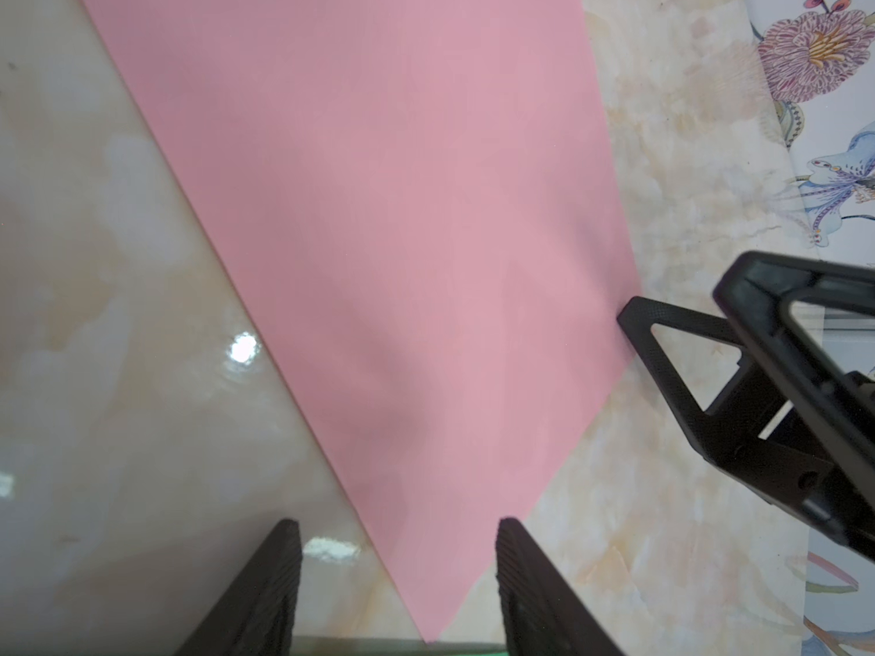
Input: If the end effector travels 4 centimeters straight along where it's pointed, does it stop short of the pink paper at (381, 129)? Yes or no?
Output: yes
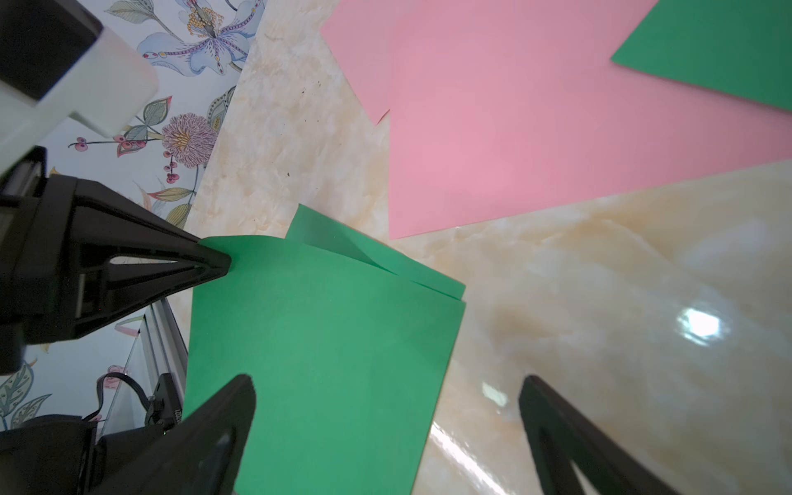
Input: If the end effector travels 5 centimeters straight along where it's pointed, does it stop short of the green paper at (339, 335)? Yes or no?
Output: yes
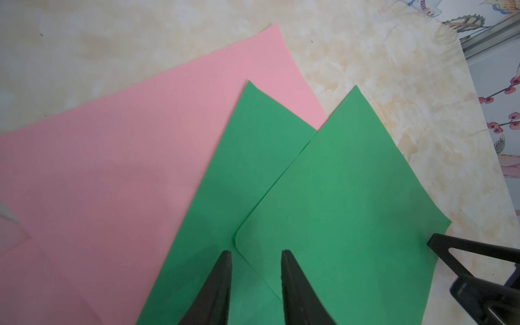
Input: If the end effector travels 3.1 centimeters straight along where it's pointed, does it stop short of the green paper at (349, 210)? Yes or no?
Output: yes
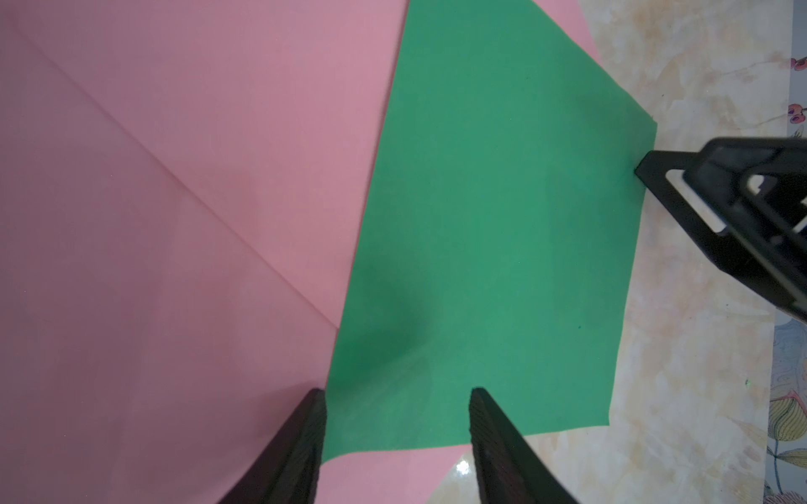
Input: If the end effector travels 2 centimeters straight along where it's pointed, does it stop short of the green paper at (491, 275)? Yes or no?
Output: yes
